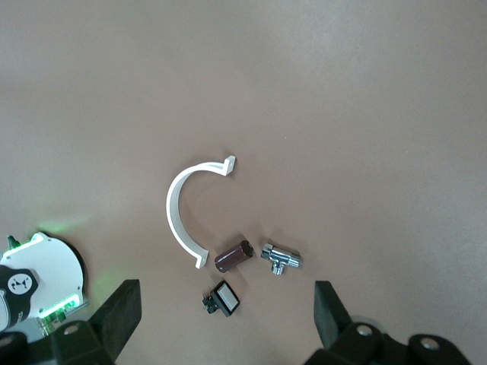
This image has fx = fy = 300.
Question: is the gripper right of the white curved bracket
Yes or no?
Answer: Yes.

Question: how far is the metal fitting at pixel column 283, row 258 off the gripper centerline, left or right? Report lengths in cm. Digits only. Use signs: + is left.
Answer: -7

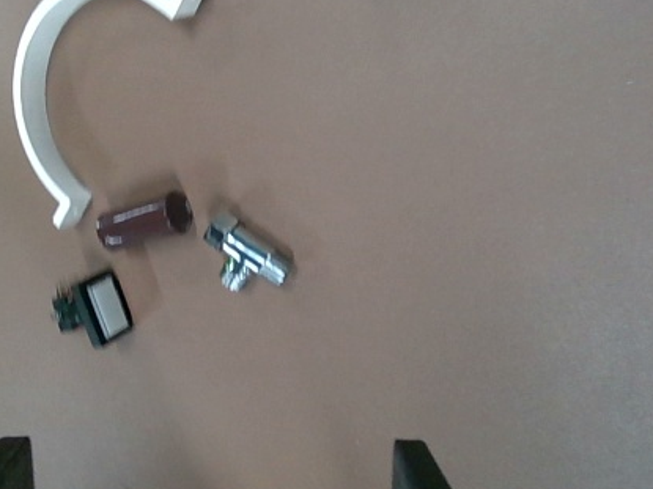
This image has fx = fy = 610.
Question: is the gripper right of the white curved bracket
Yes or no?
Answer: Yes.

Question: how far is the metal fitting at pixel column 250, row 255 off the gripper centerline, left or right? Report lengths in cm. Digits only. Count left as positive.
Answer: -1

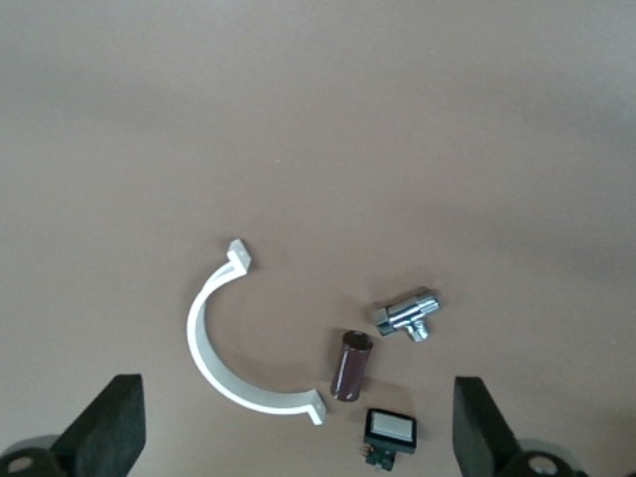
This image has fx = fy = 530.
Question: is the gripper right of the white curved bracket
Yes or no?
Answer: Yes.

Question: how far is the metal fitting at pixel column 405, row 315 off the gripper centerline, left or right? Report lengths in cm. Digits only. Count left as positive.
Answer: -7

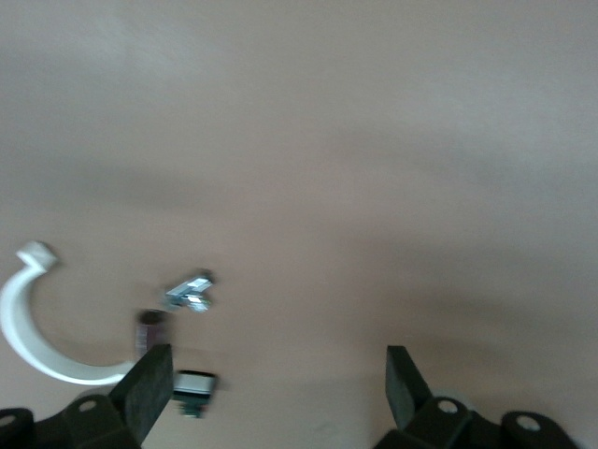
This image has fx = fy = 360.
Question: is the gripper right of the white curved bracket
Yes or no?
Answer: Yes.

